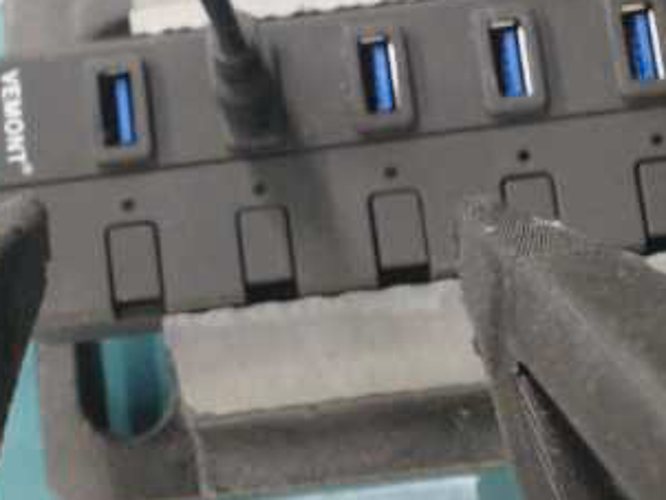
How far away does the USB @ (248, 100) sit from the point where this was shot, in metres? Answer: 0.209 metres from the camera.
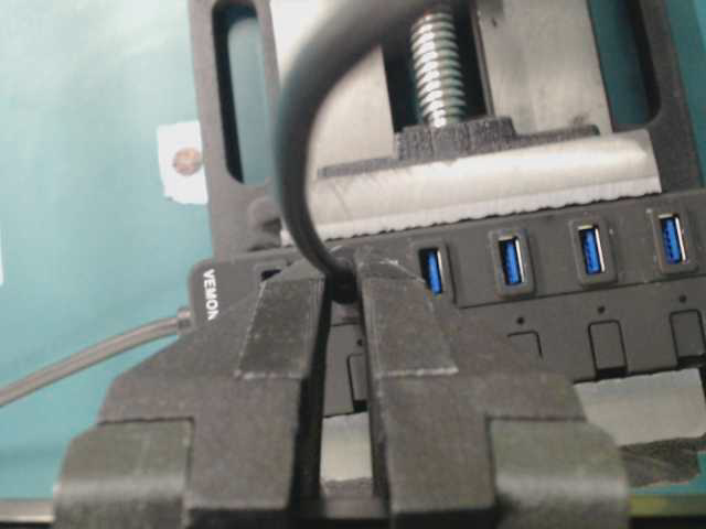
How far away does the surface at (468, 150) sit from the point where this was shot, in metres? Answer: 0.197 metres from the camera.
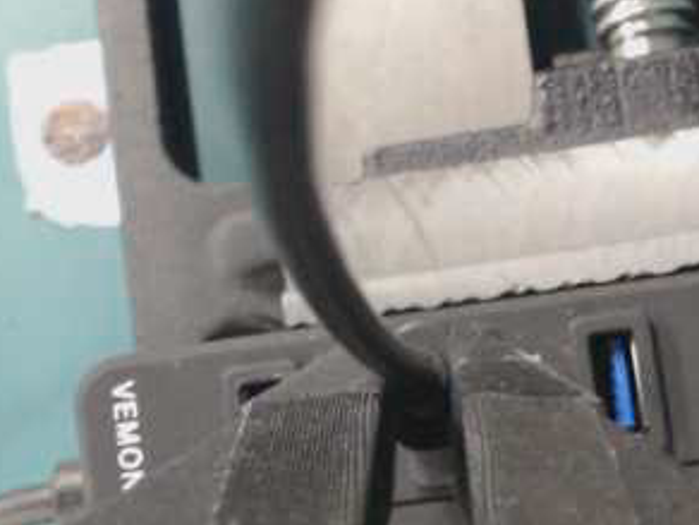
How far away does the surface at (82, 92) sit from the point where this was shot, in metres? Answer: 0.256 metres from the camera.
